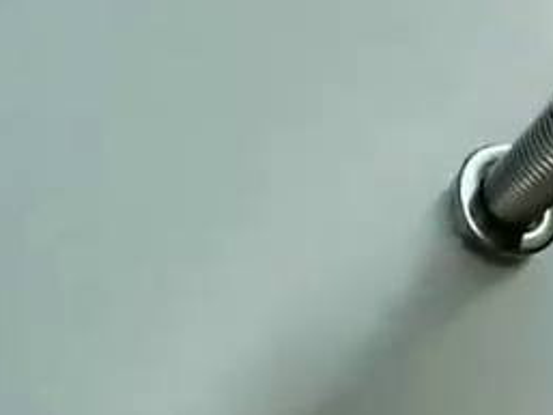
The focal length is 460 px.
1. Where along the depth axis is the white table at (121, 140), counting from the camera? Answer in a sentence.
The white table at (121, 140) sits about 15.3 cm away.
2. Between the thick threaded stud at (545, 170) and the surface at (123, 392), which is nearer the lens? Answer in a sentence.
That would be the thick threaded stud at (545, 170).
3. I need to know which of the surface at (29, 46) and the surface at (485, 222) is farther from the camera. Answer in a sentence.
My answer is the surface at (29, 46).
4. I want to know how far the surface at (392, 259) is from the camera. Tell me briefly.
Around 13.2 cm.
